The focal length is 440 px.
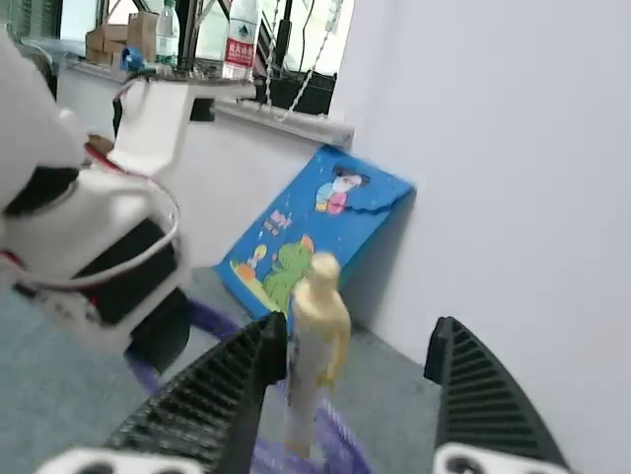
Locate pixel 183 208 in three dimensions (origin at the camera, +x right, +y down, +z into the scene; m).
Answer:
(-0.315, -0.064, 0.990)

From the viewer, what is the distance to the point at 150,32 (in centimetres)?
130.3

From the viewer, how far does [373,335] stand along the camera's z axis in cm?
60.6

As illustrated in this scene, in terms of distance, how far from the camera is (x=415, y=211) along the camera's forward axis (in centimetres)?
57.0

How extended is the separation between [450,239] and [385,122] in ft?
0.609

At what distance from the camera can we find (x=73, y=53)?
5.545ft

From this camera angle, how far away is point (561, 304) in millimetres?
451

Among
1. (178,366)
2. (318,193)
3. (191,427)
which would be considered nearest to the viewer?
(191,427)

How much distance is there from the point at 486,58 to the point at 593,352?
329 mm

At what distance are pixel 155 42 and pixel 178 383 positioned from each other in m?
1.411

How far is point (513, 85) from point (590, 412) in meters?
0.342

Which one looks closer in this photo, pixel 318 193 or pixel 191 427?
pixel 191 427

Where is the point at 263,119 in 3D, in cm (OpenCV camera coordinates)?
(-10.4, -19.8, 75.0)

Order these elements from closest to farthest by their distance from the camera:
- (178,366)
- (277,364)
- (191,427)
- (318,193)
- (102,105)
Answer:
(191,427) → (277,364) → (178,366) → (318,193) → (102,105)

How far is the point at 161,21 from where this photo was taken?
1299mm

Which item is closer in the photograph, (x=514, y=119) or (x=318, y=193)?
(x=514, y=119)

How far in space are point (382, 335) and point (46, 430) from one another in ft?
1.294

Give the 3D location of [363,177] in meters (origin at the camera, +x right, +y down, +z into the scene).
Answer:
(0.052, -0.082, 0.604)

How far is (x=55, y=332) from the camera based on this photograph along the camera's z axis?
1.536 ft

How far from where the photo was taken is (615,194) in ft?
1.364

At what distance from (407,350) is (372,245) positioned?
14.5 cm

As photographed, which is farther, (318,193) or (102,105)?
(102,105)

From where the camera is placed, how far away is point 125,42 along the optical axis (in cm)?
138.7
